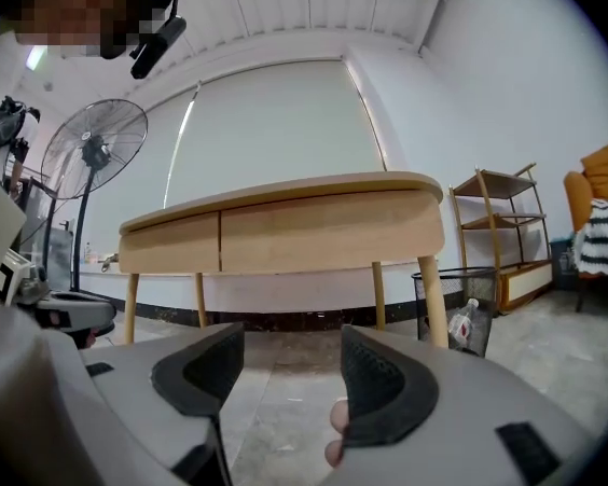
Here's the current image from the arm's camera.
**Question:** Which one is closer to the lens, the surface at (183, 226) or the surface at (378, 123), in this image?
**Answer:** the surface at (183, 226)

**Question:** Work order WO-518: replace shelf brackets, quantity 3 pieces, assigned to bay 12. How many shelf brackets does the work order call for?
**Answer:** The work order calls for 3 pieces.

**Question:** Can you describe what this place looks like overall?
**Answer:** It's a bright room with white walls, a pale window covering and a grey floor, seen from low down between two gripper jaws. A light wooden piece of furniture with slim legs stands in the middle. Around it are a fan, a mesh basket, a shelf and part of an orange seat.

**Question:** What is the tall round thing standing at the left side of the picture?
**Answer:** A black pedestal fan.

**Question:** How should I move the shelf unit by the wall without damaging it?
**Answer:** Clear off anything loose, then lift it by its sturdy frame with a helper rather than dragging it.

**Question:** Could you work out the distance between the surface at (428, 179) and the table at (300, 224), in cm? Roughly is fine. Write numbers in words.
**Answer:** twenty-three centimetres

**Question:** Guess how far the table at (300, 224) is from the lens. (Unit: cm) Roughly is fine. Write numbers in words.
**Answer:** twenty-seven centimetres

